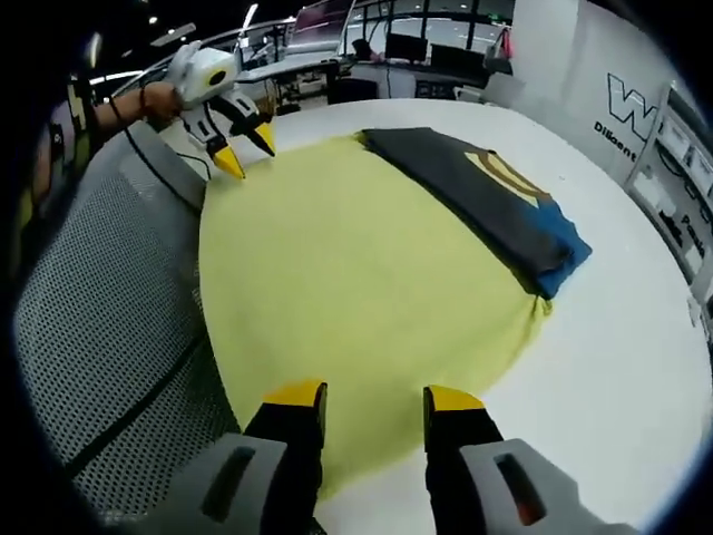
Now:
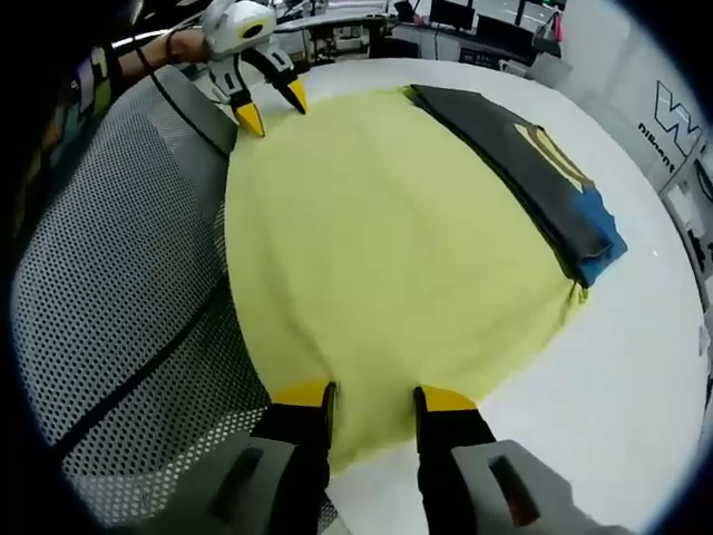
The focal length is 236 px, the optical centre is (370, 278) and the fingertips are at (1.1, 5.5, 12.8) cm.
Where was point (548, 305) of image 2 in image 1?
[512, 323]
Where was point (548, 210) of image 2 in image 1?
[502, 233]
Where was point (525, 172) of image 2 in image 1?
[476, 199]
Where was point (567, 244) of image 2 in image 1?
[525, 262]
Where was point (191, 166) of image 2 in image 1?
[165, 221]
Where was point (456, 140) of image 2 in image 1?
[406, 179]
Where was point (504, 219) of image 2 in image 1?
[457, 249]
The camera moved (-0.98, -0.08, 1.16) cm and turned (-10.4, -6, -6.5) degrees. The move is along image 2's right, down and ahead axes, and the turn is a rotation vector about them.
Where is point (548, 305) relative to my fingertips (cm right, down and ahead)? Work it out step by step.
In image 1: (512, 323)
Lens distortion: too large to triangulate
Depth by eye ≈ 13.4 cm
Right of the camera ≈ 12.9 cm
Down from the camera ≈ 2.0 cm
Offset = (right, down, depth) - fingertips = (12.9, 2.0, 13.4) - (1.1, 5.5, 12.8) = (11.8, -3.5, 0.6) cm
Between the fingers? no
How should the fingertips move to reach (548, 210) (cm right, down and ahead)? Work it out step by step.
In image 1: (502, 233)
Lens distortion: too large to triangulate
Depth by eye ≈ 16.4 cm
Right of the camera ≈ 16.4 cm
Down from the camera ≈ -6.3 cm
Offset = (right, down, depth) - fingertips = (16.4, -6.3, 16.4) - (1.1, 5.5, 12.8) = (15.3, -11.8, 3.6) cm
Between the fingers? no
